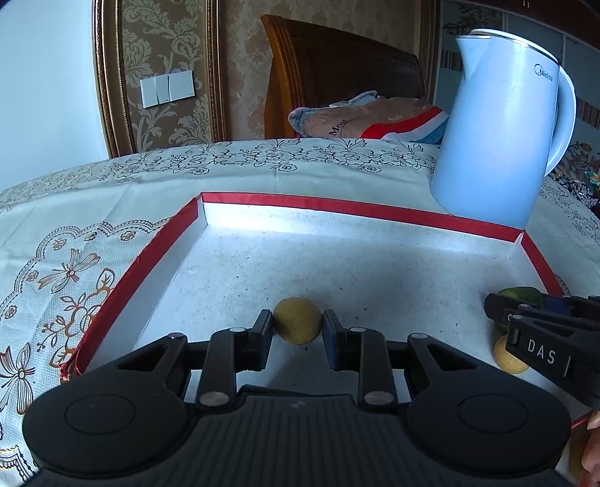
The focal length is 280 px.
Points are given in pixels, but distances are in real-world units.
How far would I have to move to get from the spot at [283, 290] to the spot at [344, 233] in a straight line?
around 7.9 cm
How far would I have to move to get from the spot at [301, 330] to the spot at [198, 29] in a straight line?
around 92.8 cm
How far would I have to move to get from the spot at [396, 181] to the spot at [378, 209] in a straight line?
around 15.0 cm
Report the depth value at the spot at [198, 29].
around 63.2 cm
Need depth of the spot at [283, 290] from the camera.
around 19.8 cm
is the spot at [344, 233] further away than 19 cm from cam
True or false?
true
